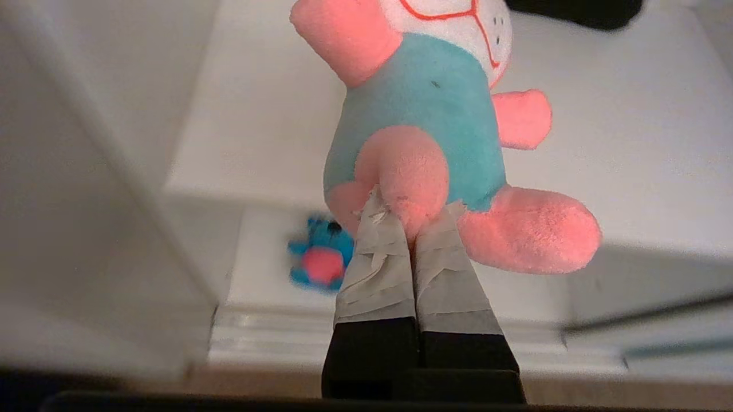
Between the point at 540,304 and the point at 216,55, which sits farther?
the point at 540,304

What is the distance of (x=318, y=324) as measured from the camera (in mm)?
720

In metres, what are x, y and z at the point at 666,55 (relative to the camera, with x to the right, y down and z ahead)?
(0.472, -0.247, 0.579)

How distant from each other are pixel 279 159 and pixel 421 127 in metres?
0.220

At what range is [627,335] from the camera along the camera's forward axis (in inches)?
26.81

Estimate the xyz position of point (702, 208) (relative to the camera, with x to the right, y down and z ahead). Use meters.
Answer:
(0.399, -0.004, 0.437)

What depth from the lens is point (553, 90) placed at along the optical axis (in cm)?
47.2

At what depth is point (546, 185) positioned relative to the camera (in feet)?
1.304

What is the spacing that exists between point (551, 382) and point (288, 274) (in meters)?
0.642

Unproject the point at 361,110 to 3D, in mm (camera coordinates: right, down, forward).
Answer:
(-3, -44, 160)

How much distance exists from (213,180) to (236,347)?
466mm

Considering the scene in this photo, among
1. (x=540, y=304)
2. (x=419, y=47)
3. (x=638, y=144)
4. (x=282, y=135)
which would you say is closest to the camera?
(x=419, y=47)

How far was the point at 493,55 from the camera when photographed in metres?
0.181

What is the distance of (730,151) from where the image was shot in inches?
19.72

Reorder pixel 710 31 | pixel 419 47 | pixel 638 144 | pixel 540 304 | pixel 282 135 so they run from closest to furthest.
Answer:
pixel 419 47 < pixel 282 135 < pixel 638 144 < pixel 710 31 < pixel 540 304

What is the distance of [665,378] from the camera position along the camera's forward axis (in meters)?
0.900

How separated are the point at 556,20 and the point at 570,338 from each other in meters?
0.652

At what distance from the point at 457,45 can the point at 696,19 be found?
0.774 metres

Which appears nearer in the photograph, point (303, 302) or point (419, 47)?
point (419, 47)

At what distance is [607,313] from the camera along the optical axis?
76.7 centimetres

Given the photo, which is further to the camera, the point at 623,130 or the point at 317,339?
the point at 317,339

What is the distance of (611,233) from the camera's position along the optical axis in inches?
15.29

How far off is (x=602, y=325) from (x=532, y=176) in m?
0.571
